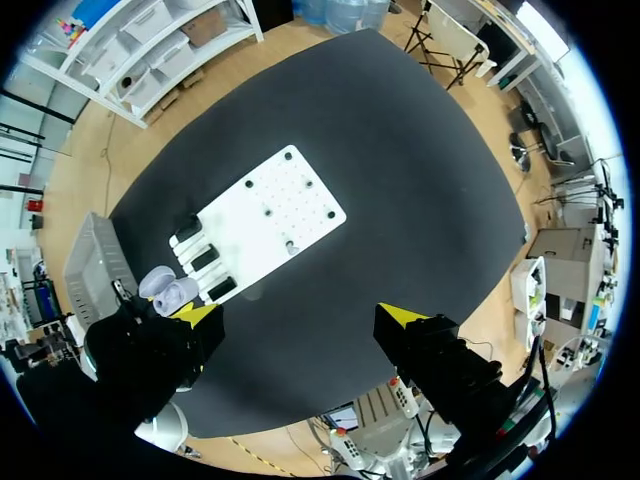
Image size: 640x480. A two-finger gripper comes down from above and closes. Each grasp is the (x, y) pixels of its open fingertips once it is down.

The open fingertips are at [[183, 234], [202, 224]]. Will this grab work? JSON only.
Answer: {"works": false, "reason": "too_narrow"}

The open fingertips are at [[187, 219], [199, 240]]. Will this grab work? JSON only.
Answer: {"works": true}

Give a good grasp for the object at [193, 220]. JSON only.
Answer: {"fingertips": [[188, 213], [191, 251]]}

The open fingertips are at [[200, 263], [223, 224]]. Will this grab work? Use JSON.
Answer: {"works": false, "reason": "finger_hits_object"}

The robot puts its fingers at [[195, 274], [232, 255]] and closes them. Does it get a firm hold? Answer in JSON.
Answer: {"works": false, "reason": "slips"}

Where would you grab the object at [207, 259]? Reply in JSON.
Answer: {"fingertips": [[203, 247], [215, 267]]}

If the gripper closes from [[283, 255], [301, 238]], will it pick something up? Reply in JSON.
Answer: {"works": true}

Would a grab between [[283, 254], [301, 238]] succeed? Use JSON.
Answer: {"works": true}

